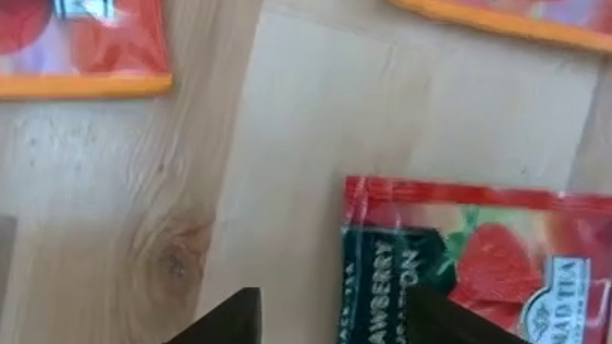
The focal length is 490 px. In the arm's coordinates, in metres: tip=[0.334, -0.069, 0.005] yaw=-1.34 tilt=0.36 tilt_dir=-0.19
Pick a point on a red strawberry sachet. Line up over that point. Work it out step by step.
Red strawberry sachet: at (509, 249)
Spot straight below the gripper: (326, 303)
Gap right in the image ≈ 0.048 m
Gap up in the image ≈ 0.013 m
Image right, in the arm's axes = (cos(yaw), sin(yaw)) = (cos(-1.34), sin(-1.34)) = (0.229, -0.973)
Image up, in the arm's axes = (-sin(yaw), cos(yaw)) = (0.973, 0.229)
Move = gap right · image right + gap up · image up = 0.048 · (0.229, -0.973) + 0.013 · (0.973, 0.229) = (0.024, -0.044) m
Goal = tip + move = (0.334, -0.069) + (0.024, -0.044) = (0.358, -0.113) m
Distance to move = √(0.024² + (-0.044)²) = 0.050 m
Already lined up (within 0.02 m)? 0.050 ≥ 0.02, so no
